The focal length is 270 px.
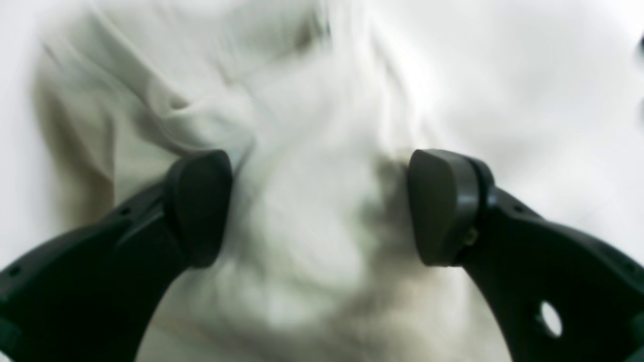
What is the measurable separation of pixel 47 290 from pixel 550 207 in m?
0.16

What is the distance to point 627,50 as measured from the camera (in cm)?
14.7

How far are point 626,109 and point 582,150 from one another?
0.04m

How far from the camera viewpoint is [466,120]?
4.79 inches

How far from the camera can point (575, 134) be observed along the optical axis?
0.14 meters

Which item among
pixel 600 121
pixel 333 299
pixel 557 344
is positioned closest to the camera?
pixel 557 344

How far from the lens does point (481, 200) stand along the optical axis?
0.07 m

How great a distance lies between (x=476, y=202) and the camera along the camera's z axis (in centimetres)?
7.3

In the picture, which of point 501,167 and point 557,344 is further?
point 501,167

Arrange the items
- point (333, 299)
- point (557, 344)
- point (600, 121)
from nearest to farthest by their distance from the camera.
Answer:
point (557, 344), point (333, 299), point (600, 121)

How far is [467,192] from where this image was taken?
0.07 metres

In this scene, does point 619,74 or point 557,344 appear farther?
point 619,74

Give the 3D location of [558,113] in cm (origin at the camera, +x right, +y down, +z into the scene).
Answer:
(12.0, -3.6, 14.0)

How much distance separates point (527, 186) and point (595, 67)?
0.09m

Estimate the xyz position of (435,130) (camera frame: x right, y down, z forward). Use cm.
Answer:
(4.8, -2.3, 12.0)

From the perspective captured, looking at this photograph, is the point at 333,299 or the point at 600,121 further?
the point at 600,121

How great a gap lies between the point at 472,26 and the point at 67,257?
19.5cm

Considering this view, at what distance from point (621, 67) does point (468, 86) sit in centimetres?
10.0

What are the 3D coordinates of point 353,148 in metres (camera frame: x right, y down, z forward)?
(0.011, -0.014, 0.111)

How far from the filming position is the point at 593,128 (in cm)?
14.1

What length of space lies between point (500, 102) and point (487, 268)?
85mm

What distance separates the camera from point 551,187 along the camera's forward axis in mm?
117

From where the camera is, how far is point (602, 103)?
0.470ft
